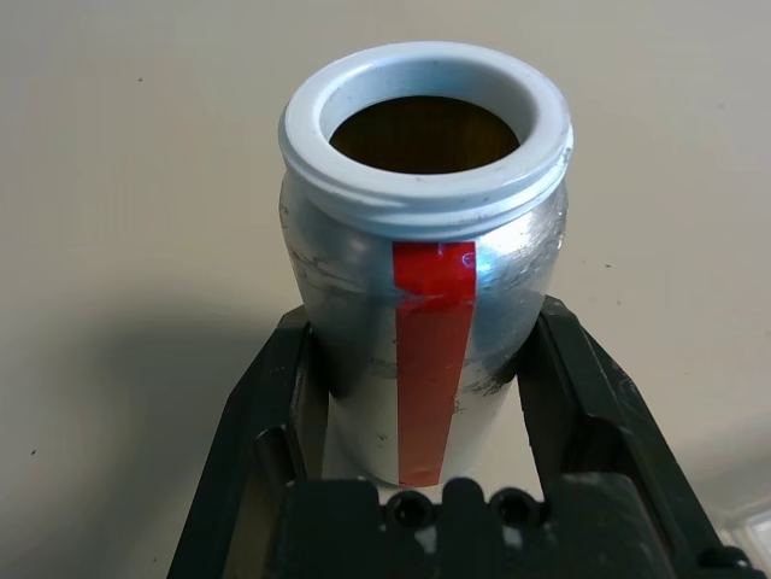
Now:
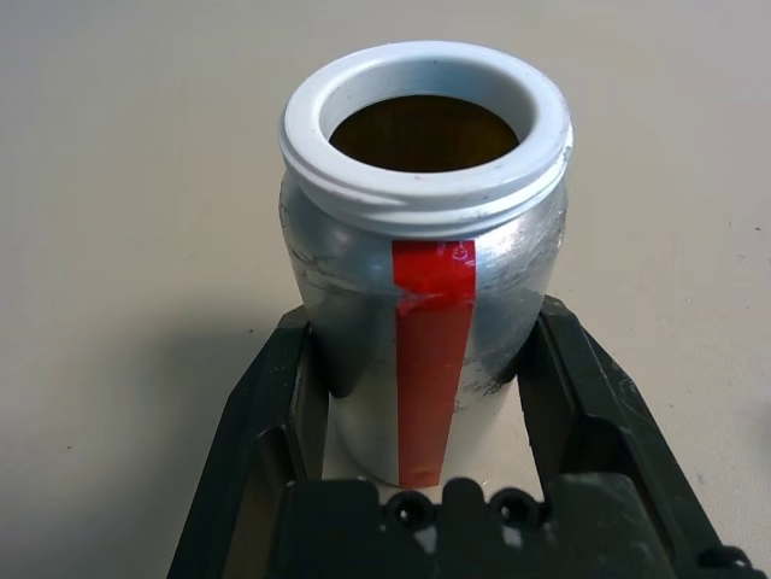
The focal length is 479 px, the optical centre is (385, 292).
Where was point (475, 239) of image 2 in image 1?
moved
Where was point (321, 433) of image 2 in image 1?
on the gripper
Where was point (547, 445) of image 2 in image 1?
on the gripper
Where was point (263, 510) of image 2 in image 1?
on the gripper
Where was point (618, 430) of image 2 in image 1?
on the gripper
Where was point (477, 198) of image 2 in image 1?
moved
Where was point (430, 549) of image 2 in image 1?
on the gripper
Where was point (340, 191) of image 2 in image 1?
moved
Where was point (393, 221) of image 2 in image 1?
moved
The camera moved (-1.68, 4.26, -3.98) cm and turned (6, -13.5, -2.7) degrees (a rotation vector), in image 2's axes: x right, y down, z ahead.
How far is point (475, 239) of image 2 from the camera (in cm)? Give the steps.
Match in image 1: it moved, so can't triangulate
Depth by eye ~ 6.9 cm
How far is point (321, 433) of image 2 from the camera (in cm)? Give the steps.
Match in image 1: it moves with the camera, so can't triangulate
Depth by eye ~ 10.2 cm
